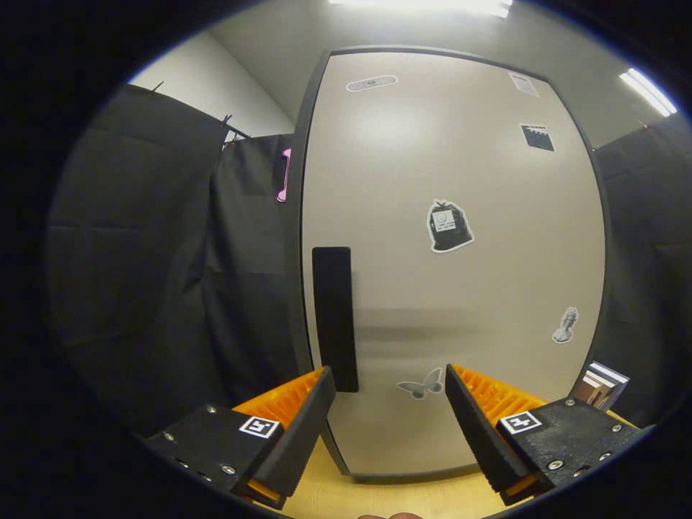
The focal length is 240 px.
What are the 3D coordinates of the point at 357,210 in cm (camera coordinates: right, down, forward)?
(1.0, -5.1, 21.4)

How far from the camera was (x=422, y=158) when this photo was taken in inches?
7.92

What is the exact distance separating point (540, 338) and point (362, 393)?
210mm

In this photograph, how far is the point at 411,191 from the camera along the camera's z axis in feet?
0.669

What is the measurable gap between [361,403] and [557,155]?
1.339ft

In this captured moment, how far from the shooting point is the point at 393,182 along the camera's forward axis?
0.207m

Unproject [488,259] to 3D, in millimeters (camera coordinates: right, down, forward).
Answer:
(131, -1, 191)

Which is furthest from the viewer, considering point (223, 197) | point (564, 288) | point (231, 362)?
point (223, 197)

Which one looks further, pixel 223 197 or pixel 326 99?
pixel 223 197

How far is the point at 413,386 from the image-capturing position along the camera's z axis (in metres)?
0.207

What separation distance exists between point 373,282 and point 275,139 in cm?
126.7

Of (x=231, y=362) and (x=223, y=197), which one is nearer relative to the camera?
(x=231, y=362)

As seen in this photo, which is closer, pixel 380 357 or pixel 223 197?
pixel 380 357

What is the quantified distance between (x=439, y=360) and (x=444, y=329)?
0.130 ft

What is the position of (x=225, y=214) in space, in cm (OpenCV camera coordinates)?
(-58.0, -24.4, 100.8)

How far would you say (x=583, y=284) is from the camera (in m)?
0.166

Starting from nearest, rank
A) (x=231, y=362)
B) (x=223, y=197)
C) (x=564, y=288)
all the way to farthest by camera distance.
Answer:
1. (x=564, y=288)
2. (x=231, y=362)
3. (x=223, y=197)

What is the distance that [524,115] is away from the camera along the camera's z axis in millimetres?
173

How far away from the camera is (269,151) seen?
3.679 feet

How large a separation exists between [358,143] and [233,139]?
145.7cm

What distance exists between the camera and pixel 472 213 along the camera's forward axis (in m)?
0.193

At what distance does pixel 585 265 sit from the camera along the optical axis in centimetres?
16.5

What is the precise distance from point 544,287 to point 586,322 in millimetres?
103
